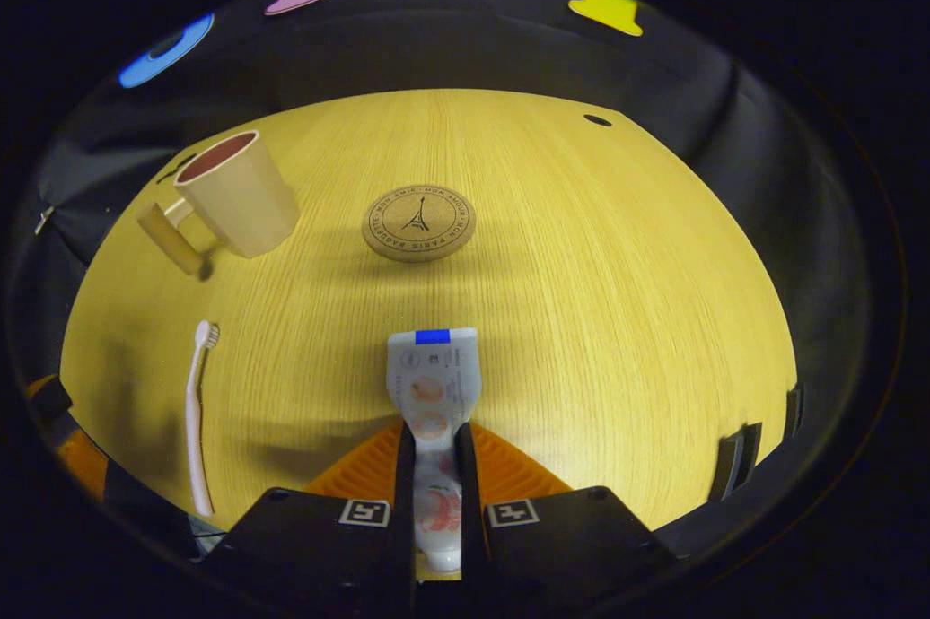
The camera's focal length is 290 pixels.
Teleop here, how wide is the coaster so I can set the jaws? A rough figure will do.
9 centimeters

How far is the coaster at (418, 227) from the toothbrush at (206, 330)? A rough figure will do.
20 centimeters

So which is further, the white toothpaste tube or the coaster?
the coaster

